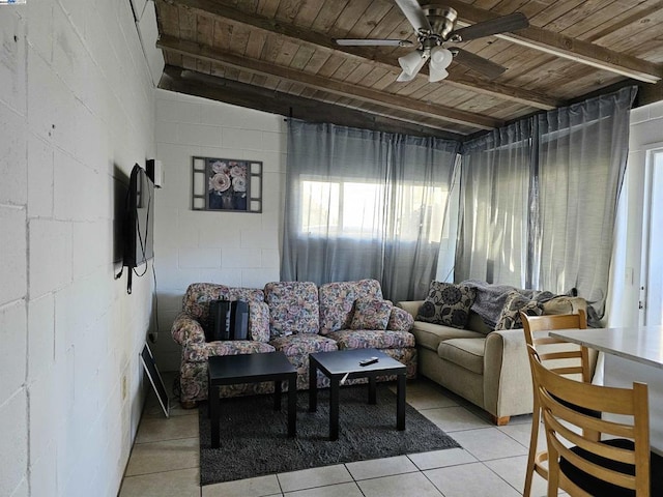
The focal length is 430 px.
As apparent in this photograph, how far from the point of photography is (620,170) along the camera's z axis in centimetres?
324

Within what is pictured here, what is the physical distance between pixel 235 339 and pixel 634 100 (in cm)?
366

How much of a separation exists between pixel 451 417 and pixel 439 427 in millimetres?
221

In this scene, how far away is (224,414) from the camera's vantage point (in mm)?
3203

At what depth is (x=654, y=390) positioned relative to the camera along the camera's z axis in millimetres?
1599

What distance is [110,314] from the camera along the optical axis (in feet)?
6.65

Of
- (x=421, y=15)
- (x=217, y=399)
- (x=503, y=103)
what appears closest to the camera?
(x=421, y=15)

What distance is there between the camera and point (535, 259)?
13.1 ft

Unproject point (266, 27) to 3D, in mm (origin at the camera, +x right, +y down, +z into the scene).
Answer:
(-452, -1544, 2986)

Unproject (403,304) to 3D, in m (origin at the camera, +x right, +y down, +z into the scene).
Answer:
(0.78, 0.61, 4.61)

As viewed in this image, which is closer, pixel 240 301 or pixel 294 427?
pixel 294 427

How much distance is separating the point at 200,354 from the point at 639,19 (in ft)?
11.9

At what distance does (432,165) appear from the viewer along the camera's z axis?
503 centimetres

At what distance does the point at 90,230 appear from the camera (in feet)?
5.43

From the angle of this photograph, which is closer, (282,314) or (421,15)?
(421,15)

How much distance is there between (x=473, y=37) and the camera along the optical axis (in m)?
2.28

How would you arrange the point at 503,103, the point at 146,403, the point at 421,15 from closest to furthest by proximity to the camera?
1. the point at 421,15
2. the point at 146,403
3. the point at 503,103

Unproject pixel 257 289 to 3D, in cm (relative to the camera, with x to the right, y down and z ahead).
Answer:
(-74, 41, 426)

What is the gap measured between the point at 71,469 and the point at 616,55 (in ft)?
12.3

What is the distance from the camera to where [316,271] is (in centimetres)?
462

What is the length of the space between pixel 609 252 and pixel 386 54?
90.3 inches

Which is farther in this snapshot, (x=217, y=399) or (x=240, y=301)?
(x=240, y=301)

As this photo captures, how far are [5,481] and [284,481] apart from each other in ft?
5.65
